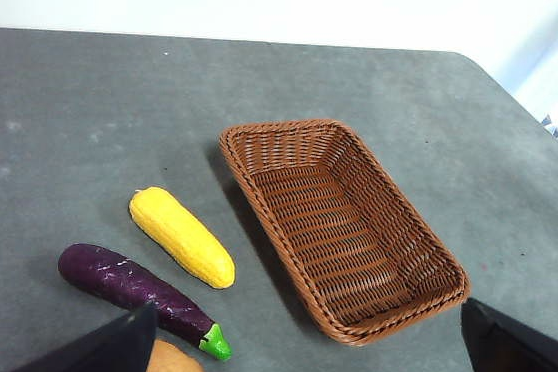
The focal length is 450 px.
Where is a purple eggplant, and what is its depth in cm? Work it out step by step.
Location: (97, 270)
Endpoints: (63, 252), (221, 332)
Span in the image = √((221 - 63)² + (332 - 252)²) = 177 px
True span ≈ 15.4 cm
Depth = focal length · true span / span in the image = 450 · 15.4 / 177 = 39.2 cm
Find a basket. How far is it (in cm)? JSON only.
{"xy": [370, 270], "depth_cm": 53.7}
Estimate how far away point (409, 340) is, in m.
0.497
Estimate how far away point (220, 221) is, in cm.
52.1
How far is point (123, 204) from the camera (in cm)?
49.0
